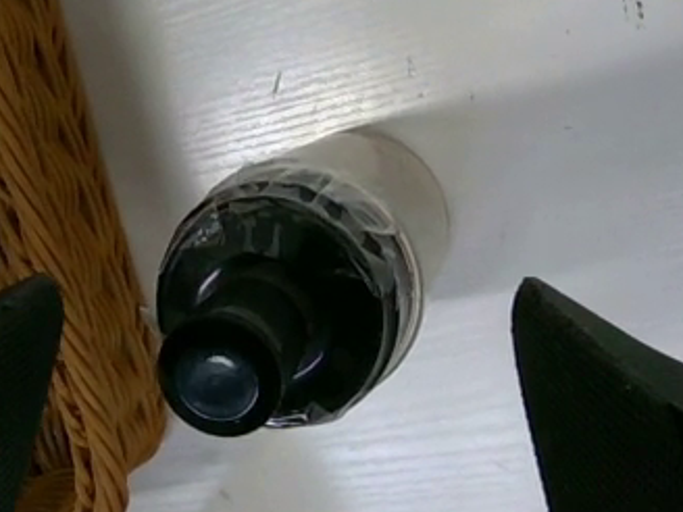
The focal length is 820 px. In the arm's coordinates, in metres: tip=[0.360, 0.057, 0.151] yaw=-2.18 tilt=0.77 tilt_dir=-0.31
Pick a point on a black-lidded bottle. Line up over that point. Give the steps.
Black-lidded bottle: at (300, 267)
Going straight down, the gripper lands at: (325, 260)
Error right in the image ~ -0.005 m
Error up in the image ~ -0.002 m
Image right, in the arm's axes = (cos(yaw), sin(yaw)) = (cos(-2.18), sin(-2.18)) = (-0.572, -0.820)
Image up, in the arm's axes = (-sin(yaw), cos(yaw)) = (0.820, -0.572)
Move = error right * image right + error up * image up = -0.005 * (-0.572, -0.820) + (-0.002) * (0.820, -0.572) = (0.001, 0.005) m
Target = tip + move = (0.360, 0.057) + (0.001, 0.005) = (0.361, 0.062) m
Length of the move = sqrt(0.001**2 + 0.005**2) = 0.005 m
Lined up before moving (within 0.02 m)? 0.005 < 0.02, so yes
